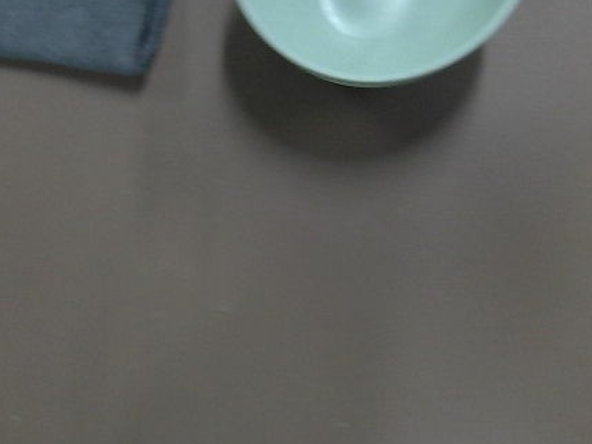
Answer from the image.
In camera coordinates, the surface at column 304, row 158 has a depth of 13.1 inches.
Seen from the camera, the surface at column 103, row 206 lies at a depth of 13.4 inches.
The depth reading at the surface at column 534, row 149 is 12.7 inches.
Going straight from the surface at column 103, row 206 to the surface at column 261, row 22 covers 5.0 inches.
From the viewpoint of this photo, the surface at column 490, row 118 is 12.8 inches away.
